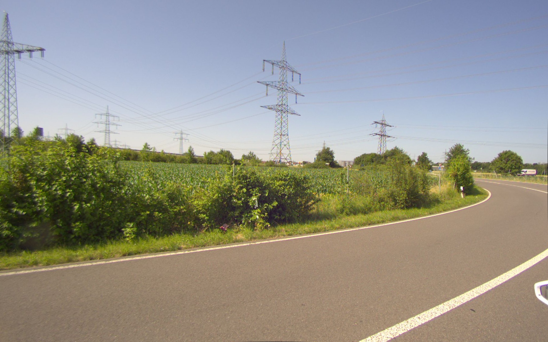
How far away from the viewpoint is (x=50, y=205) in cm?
593

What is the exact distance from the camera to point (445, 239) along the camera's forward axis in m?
6.96

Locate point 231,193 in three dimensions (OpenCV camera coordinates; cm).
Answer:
(-129, 56, 810)

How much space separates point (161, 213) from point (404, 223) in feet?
24.7

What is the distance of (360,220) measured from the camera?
9.55m

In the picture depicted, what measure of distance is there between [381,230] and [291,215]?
9.21ft

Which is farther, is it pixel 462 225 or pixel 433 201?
pixel 433 201

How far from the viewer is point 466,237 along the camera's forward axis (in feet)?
22.9

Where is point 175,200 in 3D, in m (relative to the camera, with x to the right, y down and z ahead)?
(-2.71, 0.72, 7.59)

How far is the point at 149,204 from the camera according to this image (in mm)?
7156

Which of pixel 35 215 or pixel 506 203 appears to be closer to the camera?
pixel 35 215

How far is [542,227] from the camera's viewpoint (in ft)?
27.9

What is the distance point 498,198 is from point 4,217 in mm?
24167

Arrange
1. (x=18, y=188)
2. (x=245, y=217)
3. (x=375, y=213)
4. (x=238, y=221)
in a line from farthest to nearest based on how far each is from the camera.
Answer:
(x=375, y=213)
(x=238, y=221)
(x=245, y=217)
(x=18, y=188)

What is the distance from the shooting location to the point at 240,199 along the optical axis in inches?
320

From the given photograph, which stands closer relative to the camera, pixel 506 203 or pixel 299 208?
pixel 299 208

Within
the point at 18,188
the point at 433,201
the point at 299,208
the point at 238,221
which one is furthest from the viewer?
the point at 433,201

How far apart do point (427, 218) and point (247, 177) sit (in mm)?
6917

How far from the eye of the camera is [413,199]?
46.7 ft

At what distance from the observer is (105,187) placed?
6.61 m

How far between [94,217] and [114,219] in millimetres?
404

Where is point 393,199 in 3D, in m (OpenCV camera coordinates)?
(5.62, 1.22, 13.42)

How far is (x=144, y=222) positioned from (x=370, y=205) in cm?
912
